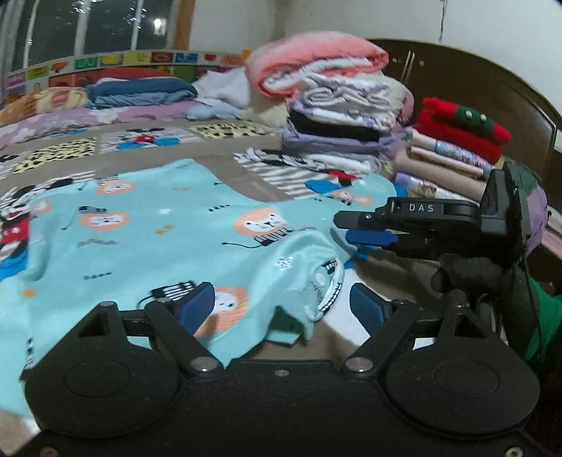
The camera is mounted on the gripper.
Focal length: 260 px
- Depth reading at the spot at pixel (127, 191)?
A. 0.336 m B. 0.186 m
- A
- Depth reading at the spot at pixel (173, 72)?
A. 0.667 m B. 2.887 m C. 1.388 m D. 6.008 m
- C
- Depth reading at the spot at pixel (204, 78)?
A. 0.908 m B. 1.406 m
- B
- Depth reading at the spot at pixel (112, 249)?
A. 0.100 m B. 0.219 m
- B
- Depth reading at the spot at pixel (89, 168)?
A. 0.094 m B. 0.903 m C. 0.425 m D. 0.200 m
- C
